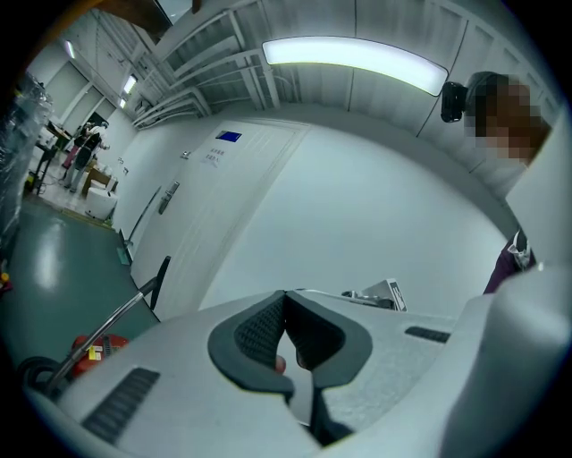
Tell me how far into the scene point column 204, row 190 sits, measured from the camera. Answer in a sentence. Its depth is about 975 millimeters.
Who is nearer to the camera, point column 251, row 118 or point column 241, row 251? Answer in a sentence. That would be point column 241, row 251.
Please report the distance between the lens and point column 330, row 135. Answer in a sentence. It's roughly 958 millimeters from the lens.
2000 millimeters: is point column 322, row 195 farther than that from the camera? no
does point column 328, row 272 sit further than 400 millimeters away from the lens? yes
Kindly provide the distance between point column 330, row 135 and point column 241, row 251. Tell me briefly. Around 1120 millimeters.
